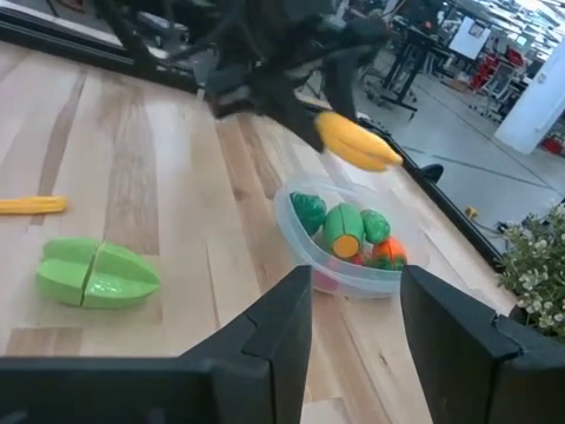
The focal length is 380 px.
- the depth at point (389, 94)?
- 469.6 centimeters.
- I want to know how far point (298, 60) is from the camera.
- 35.6 centimeters.
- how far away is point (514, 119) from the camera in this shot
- 407.1 centimeters.
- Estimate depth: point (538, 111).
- 391.3 centimeters.
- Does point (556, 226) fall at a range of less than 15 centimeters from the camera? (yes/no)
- No.
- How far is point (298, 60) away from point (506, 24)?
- 529.3 centimeters.
